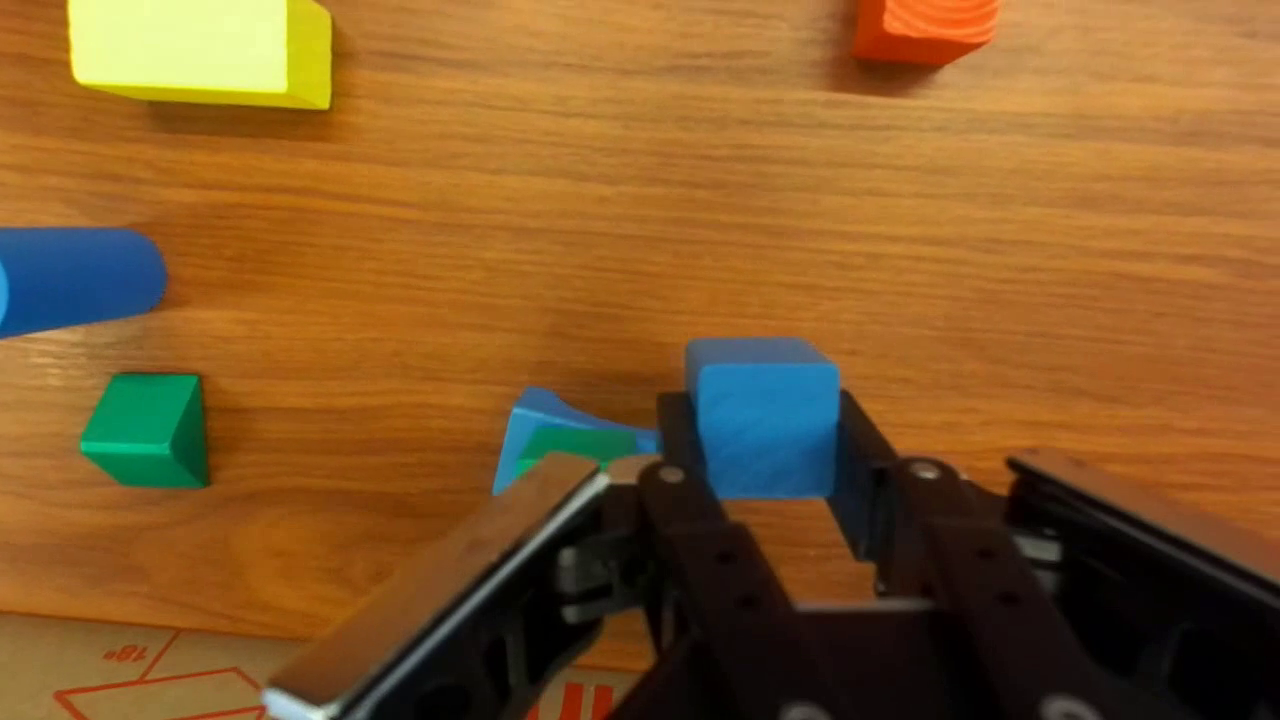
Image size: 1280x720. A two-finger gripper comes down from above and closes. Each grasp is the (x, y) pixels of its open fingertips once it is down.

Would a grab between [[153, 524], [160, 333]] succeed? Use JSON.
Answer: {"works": false, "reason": "slips"}

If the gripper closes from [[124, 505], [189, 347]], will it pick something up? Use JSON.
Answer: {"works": false, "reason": "slips"}

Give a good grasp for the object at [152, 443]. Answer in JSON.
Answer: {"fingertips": [[50, 431], [266, 447]]}

